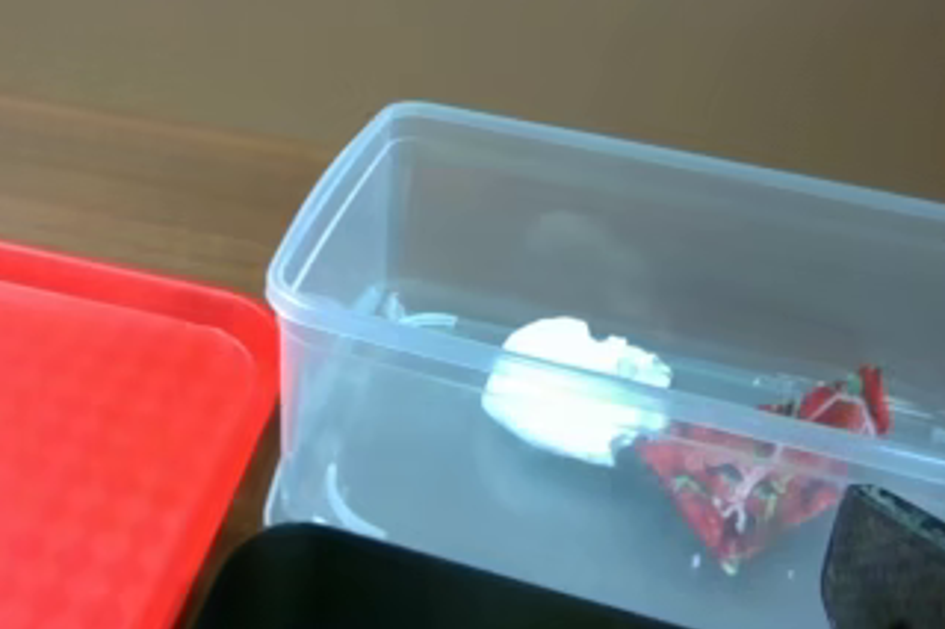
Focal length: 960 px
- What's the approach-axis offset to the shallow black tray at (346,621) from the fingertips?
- 136mm in the pointing direction.
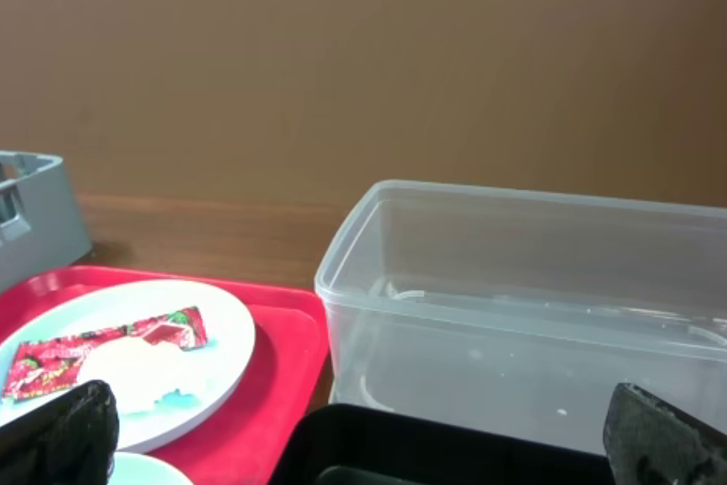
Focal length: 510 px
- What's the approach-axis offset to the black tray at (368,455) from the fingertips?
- 136mm in the pointing direction.
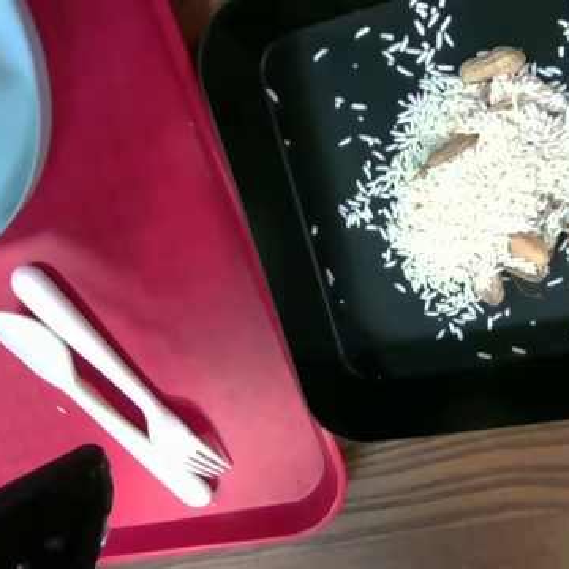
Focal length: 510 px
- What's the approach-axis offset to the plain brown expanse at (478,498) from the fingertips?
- 136mm in the pointing direction.
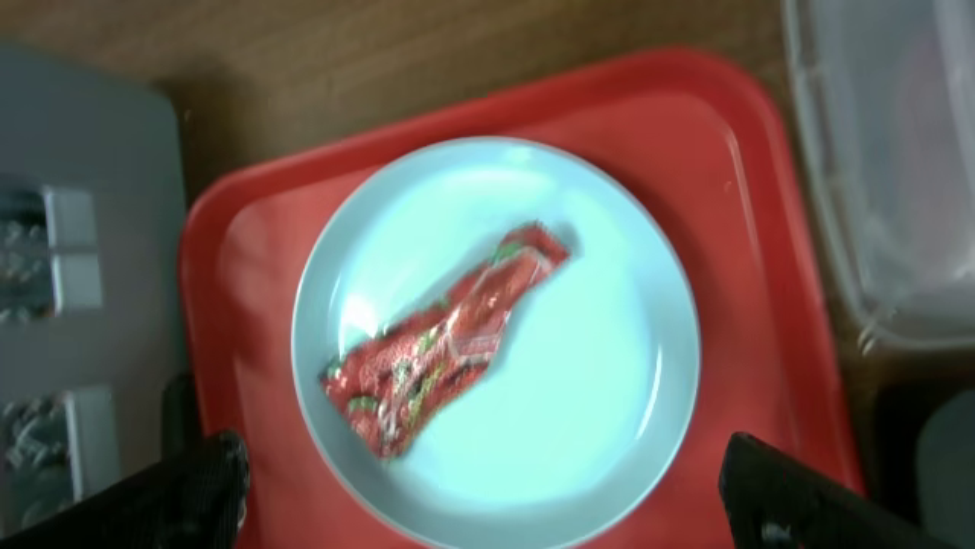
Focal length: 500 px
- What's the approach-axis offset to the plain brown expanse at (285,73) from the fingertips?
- 219mm in the pointing direction.
